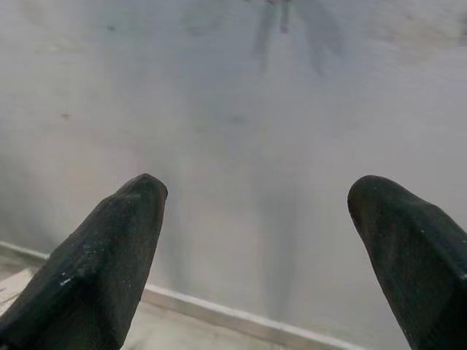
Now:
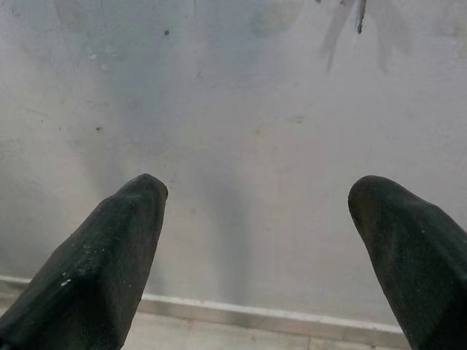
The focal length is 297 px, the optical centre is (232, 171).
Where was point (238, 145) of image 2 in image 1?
[185, 142]
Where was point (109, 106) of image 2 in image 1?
[72, 95]
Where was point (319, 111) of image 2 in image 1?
[257, 114]
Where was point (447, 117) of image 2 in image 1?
[390, 130]
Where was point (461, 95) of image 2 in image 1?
[403, 106]
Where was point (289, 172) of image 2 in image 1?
[235, 173]
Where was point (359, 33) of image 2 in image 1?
[286, 33]
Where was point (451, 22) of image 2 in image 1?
[383, 26]
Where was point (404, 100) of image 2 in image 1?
[342, 107]
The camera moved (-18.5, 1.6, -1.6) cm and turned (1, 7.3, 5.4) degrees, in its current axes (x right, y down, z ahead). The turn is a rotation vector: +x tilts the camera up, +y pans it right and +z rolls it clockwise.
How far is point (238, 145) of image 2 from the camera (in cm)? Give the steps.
Match in image 1: (185, 142)
Lens distortion: small
Corrected for the turn = (185, 142) rotated by (-1, -7.3, -5.4) degrees = (143, 153)
Disparity in x = 143 - 238 = -95 px
Pixels from centre = 143 - 232 = -89 px
Depth = (focal length · move right - pixels from centre · move ahead) / disparity = (297 · (-18.5) - (-89) · (-1.6)) / (-95) = (-5494.5 - 142.4) / (-95) = -5636.9 / (-95) = 59.3 cm
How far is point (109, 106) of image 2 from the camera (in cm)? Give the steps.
Match in image 1: (72, 95)
Lens distortion: small
Corrected for the turn = (72, 95) rotated by (-1, -7.3, -5.4) degrees = (13, 113)
Disparity in x = 13 - 109 = -96 px
Pixels from centre = 13 - 232 = -219 px
Depth = (focal length · move right - pixels from centre · move ahead) / disparity = (297 · (-18.5) - (-219) · (-1.6)) / (-96) = (-5494.5 - 350.4) / (-96) = -5844.9 / (-96) = 60.9 cm
